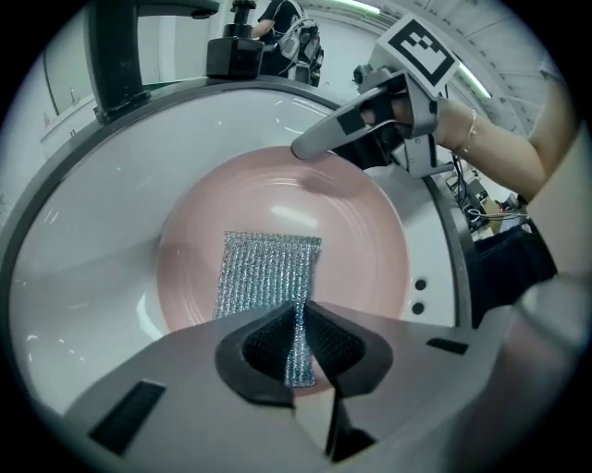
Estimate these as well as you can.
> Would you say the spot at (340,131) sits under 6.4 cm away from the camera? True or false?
false
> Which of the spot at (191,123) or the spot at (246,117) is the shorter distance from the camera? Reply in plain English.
Between the spot at (246,117) and the spot at (191,123), the nearer to the camera turns out to be the spot at (191,123).
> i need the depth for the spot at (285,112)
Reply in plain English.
The camera is separated from the spot at (285,112) by 19.0 cm.
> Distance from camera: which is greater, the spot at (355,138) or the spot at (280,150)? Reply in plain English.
Looking at the spot at (355,138) and the spot at (280,150), the one further back is the spot at (280,150).
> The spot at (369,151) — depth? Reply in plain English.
The spot at (369,151) lies at roughly 14.9 cm from the camera.
